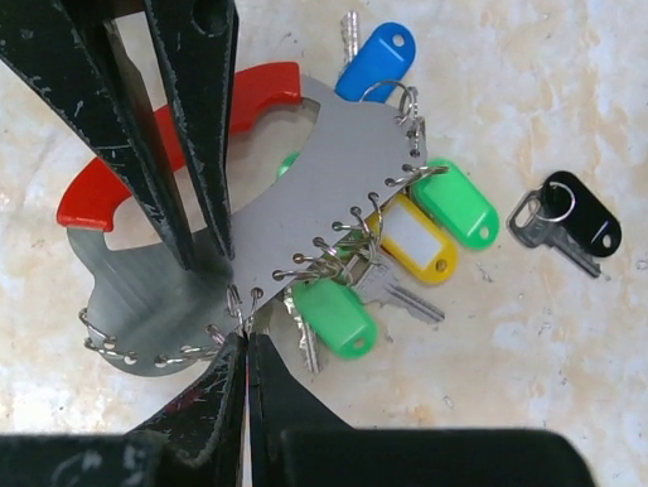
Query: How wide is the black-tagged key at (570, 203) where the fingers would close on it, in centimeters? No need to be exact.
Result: 2
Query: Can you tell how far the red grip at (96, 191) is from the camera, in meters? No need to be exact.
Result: 0.18
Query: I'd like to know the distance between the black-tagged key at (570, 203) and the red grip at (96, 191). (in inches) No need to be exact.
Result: 8
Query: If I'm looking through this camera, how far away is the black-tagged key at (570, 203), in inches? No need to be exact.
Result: 9
